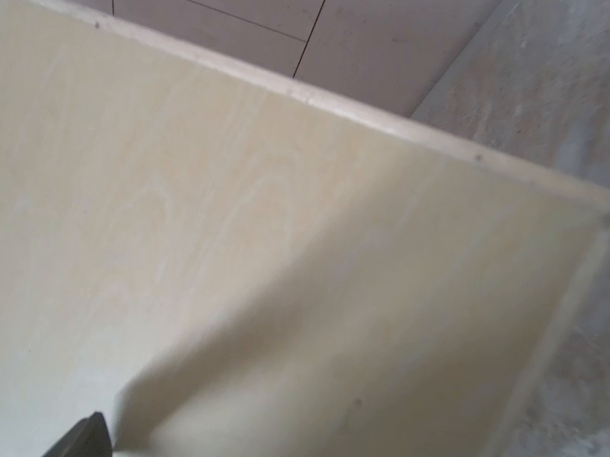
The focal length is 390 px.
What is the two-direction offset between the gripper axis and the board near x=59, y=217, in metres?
Left 0.047m, up 0.047m
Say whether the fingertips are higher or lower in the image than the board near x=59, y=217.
Lower
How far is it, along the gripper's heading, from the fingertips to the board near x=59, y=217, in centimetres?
1.4cm
